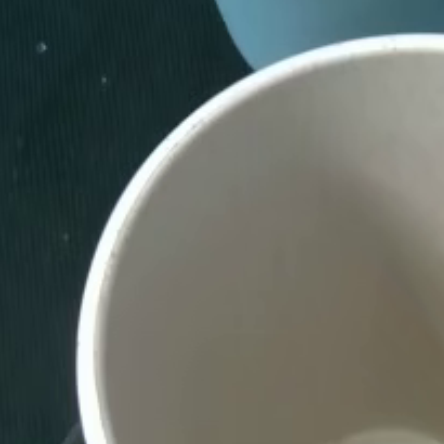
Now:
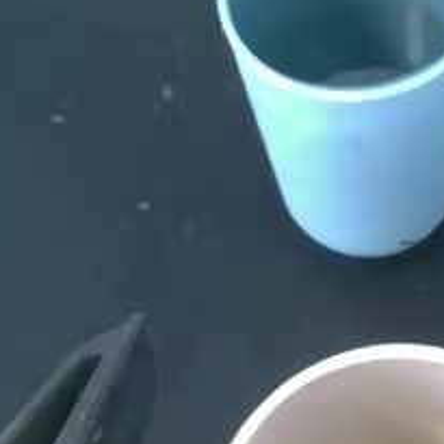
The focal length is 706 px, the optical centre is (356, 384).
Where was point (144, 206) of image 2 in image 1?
[32, 46]
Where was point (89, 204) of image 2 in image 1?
out of view
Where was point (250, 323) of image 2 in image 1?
hidden
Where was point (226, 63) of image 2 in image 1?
out of view
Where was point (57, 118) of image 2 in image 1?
out of view
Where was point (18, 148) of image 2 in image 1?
out of view
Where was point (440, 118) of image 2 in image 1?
out of view
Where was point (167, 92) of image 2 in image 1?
out of view
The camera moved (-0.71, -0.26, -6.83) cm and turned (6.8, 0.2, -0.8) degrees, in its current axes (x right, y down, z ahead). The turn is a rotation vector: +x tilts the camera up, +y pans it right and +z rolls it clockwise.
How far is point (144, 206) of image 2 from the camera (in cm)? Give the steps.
In image 1: (32, 46)
Lens distortion: too large to triangulate
Depth ~ 26.9 cm
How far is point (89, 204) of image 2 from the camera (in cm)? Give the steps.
In image 1: out of view, so can't triangulate
Depth ~ 27.2 cm
